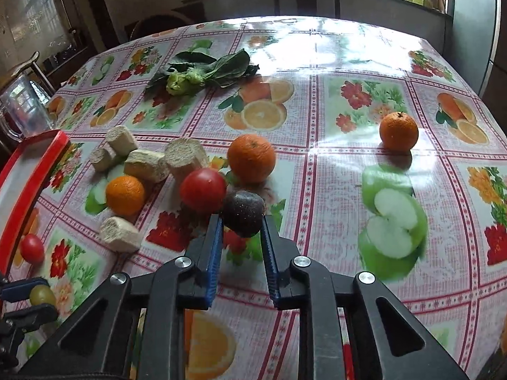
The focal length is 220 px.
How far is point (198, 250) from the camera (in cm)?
8.9
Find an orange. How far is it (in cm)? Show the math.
Position in the image: (251, 155)
Edge pixels: (233, 140), (268, 175)
Apparent size = √((268 - 233)² + (175 - 140)²) = 49 px
Actual size ≈ 3.6 cm
Distance from the camera = focal length · actual size / apparent size = 220 · 3.6 / 49 = 16.2 cm
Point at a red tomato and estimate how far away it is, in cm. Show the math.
Position in the image: (203, 188)
Edge pixels: (196, 211), (209, 168)
Apparent size = √((209 - 196)² + (211 - 168)²) = 45 px
Actual size ≈ 3.1 cm
Distance from the camera = focal length · actual size / apparent size = 220 · 3.1 / 45 = 15.2 cm
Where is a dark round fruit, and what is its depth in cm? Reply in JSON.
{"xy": [243, 207], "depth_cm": 11.5}
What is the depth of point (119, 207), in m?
0.148
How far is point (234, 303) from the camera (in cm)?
10.9
